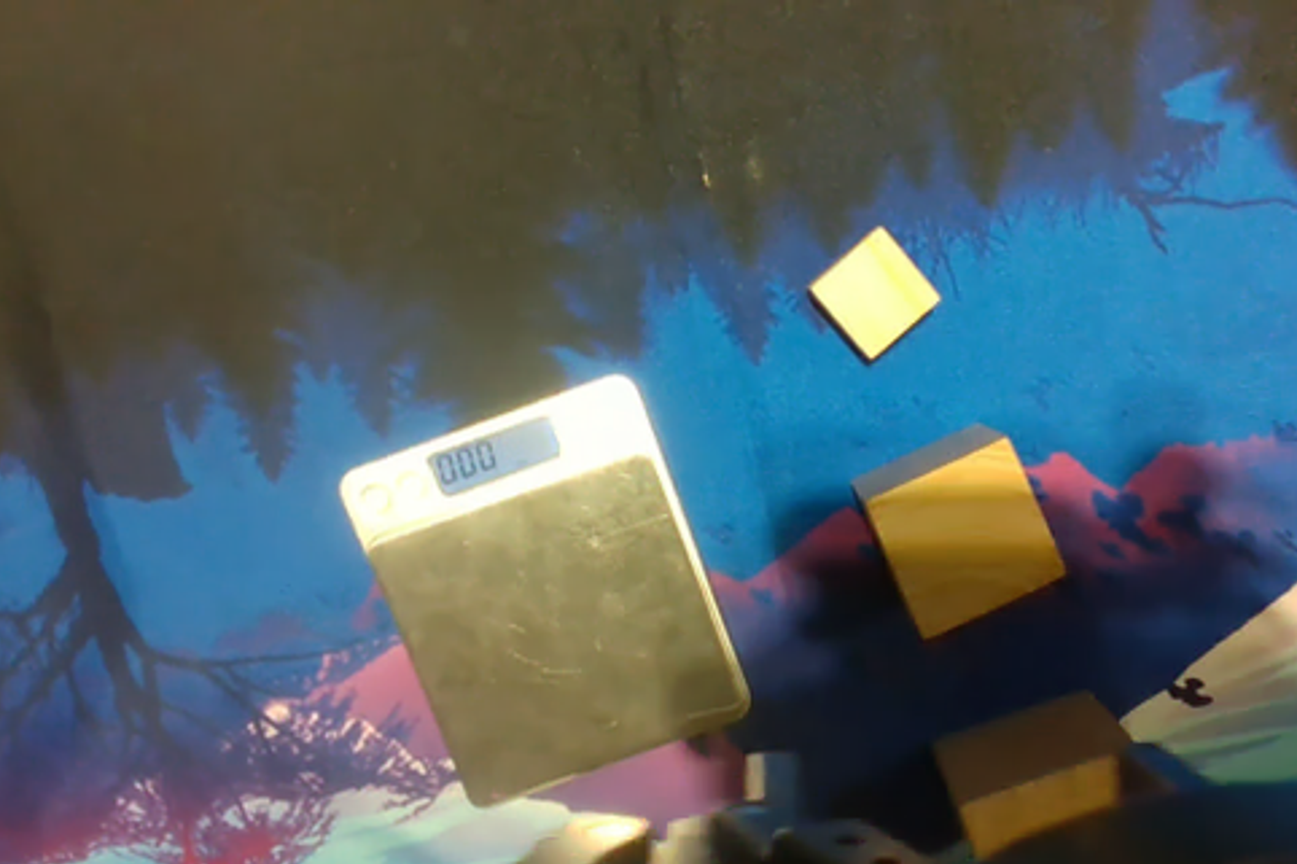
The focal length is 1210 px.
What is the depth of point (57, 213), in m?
0.40
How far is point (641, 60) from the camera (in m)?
0.40
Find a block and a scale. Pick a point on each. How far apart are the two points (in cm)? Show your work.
Block: pixel (951, 499), depth ≈ 37.2 cm
Scale: pixel (520, 515), depth ≈ 40.9 cm
Offset across the image ≈ 13.9 cm
Depth offset = 40.9 - 37.2 = 3.7 cm
Straight-line distance = √(offset across the image² + depth offset²) = √(13.9² + 3.7²) = 14.4 cm
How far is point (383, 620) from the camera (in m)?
0.43
